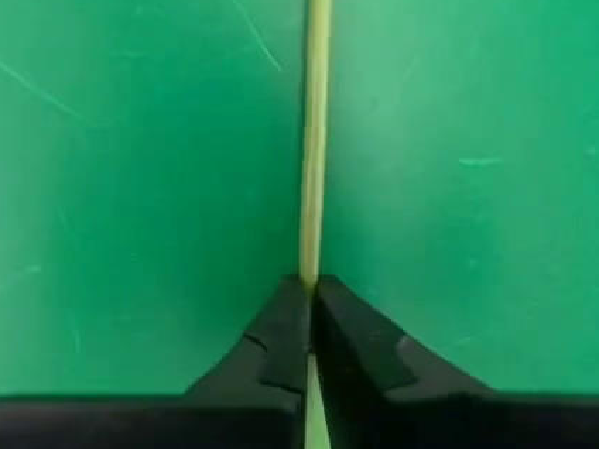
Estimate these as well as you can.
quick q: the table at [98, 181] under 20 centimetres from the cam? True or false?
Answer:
true
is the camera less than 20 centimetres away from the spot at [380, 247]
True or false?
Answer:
true
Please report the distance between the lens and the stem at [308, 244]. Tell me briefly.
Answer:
The depth is 10.1 centimetres.
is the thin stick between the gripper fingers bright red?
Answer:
no, it's a pale yellowish-green.
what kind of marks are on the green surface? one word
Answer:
scratches
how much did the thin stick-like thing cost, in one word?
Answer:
unknown
